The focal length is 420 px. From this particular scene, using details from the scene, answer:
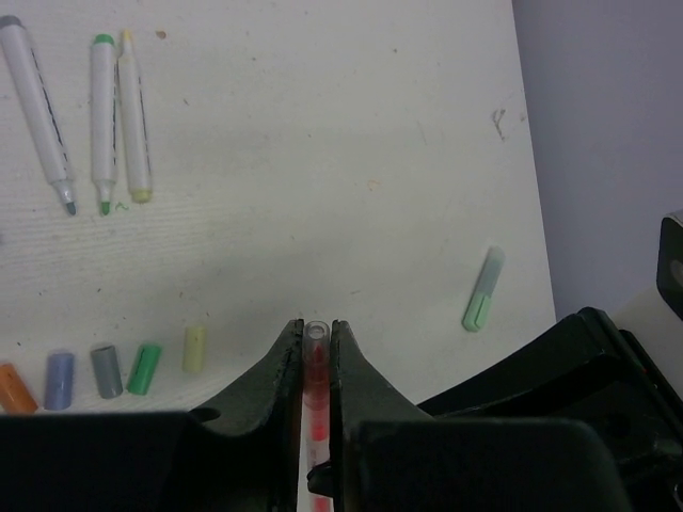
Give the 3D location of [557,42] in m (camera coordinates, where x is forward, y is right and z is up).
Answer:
(0.639, 0.325, 0.337)

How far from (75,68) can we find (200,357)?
201 millimetres

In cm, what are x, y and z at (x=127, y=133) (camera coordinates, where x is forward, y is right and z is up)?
(26.7, -14.3, 8.1)

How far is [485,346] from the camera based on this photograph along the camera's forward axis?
1.701 feet

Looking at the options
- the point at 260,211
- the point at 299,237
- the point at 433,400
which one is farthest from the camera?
the point at 299,237

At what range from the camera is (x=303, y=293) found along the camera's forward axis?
0.352m

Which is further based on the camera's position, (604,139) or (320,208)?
(604,139)

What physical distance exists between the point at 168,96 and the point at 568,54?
2.002ft

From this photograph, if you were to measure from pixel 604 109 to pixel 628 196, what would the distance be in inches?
5.27

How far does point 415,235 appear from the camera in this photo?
446 mm

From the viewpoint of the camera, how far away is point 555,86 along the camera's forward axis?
2.140 ft

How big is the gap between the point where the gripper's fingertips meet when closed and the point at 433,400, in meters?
0.058

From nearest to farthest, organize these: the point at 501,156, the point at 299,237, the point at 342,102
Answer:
the point at 299,237, the point at 342,102, the point at 501,156

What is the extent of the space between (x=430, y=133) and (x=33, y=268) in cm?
39.2

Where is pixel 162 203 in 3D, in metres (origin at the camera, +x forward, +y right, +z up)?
(0.283, -0.127, 0.038)

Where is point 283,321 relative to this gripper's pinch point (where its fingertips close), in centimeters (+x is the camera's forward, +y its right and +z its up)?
(19.0, -4.4, -2.6)

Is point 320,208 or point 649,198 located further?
point 649,198

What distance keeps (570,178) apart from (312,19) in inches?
19.26

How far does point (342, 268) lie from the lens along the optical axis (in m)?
0.380

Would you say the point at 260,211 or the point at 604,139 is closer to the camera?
the point at 260,211

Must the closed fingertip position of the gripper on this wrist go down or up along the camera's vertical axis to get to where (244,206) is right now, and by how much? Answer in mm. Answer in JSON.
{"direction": "up", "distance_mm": 65}

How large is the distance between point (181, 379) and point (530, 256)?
19.93 inches

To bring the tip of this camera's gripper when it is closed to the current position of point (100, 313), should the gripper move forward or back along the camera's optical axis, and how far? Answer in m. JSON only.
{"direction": "forward", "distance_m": 0.108}

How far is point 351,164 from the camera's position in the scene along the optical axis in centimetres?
39.4

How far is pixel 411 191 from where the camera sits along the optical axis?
17.58 inches

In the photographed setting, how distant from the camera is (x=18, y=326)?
0.754 feet

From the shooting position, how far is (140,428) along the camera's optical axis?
33 mm
